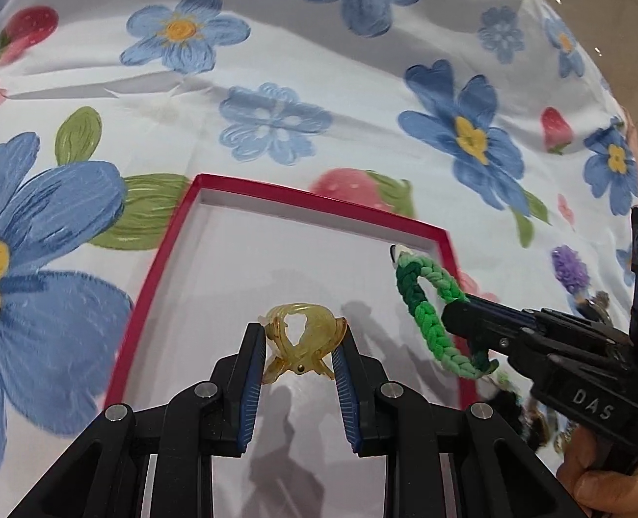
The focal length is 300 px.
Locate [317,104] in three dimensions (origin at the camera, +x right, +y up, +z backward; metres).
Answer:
(0.001, 0.166, -0.296)

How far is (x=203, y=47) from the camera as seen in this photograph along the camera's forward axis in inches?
9.89

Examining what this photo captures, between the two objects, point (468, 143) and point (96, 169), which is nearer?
point (96, 169)

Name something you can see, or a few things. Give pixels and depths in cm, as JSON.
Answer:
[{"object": "floral bedsheet", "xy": [336, 81], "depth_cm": 32.0}]

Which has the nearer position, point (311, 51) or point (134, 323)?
point (134, 323)

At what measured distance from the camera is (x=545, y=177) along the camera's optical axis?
47.9 centimetres

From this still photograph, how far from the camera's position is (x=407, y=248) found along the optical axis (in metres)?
0.26

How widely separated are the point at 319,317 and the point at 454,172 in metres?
0.30

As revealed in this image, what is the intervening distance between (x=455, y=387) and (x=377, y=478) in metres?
0.09

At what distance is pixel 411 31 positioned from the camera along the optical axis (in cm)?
31.3

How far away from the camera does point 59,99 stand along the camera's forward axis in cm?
18.9

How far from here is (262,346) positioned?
11.1 cm

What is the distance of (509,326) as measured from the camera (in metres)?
0.13

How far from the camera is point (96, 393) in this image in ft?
0.40

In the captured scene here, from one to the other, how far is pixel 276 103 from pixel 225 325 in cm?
22.2

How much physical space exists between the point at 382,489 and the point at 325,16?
458mm

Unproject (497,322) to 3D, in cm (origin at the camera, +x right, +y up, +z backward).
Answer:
(9.0, -3.2, -13.1)

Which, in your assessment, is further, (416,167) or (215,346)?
(416,167)
